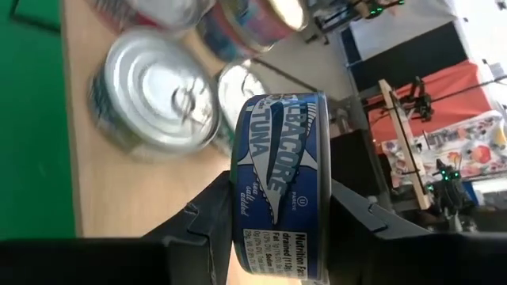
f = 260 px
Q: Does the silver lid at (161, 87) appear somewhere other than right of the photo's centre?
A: Yes.
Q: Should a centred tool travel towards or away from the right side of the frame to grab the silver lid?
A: Away from.
